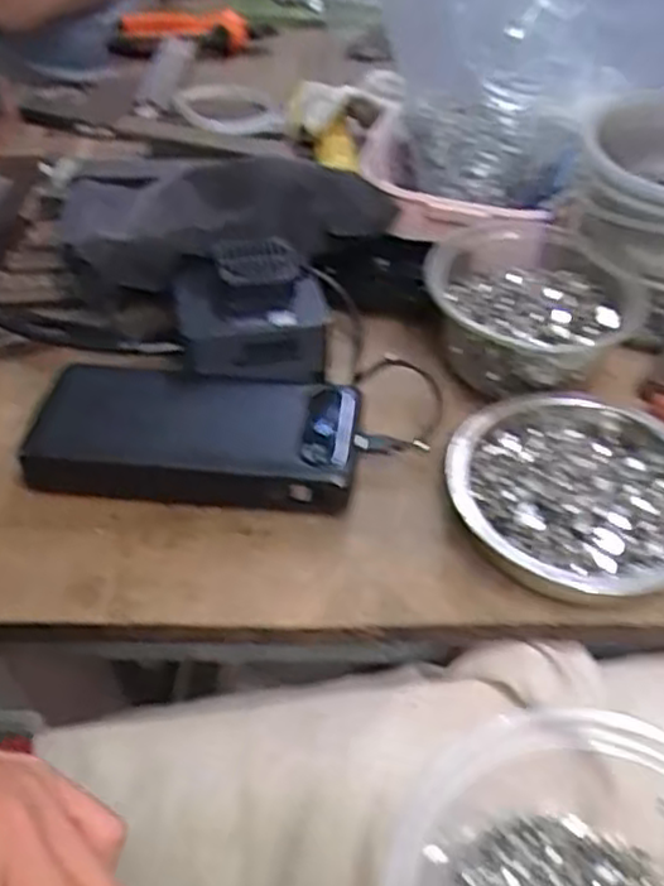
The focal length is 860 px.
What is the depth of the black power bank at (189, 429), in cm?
42.4
